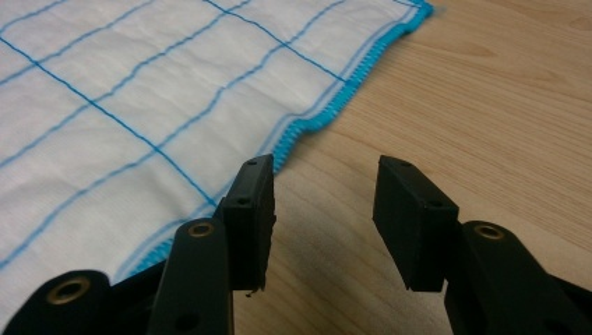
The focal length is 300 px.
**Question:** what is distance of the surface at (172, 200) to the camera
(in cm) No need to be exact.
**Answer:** 12 cm

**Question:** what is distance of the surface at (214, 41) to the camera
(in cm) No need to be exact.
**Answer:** 18 cm

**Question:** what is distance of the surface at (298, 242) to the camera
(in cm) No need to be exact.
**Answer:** 12 cm

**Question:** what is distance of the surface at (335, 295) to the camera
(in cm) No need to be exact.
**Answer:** 11 cm

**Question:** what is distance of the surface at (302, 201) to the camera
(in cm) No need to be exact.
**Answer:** 13 cm

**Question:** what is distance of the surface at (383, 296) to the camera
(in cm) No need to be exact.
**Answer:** 11 cm

